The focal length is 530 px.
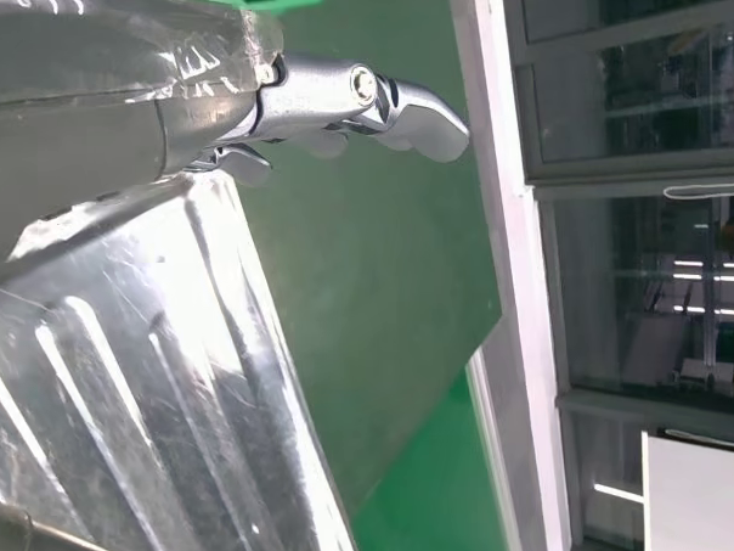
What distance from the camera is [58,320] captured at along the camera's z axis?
0.209 metres

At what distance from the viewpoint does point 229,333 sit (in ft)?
0.914

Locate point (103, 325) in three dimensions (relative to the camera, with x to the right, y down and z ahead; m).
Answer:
(-0.118, 0.022, 0.225)

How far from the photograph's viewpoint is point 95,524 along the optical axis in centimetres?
22.5

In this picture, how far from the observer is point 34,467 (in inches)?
8.01

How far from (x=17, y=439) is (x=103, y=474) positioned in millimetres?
44

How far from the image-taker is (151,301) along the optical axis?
242mm

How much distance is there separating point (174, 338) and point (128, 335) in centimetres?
2.5

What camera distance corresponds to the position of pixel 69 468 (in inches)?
8.47

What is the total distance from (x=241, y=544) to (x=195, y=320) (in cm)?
13.9

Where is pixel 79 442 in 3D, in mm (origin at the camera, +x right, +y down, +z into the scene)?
(-127, 74, 218)

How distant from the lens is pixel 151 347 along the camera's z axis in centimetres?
24.5

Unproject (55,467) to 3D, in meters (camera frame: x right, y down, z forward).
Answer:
(-0.133, 0.082, 0.210)

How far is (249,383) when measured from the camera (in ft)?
0.961

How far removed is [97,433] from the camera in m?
0.225
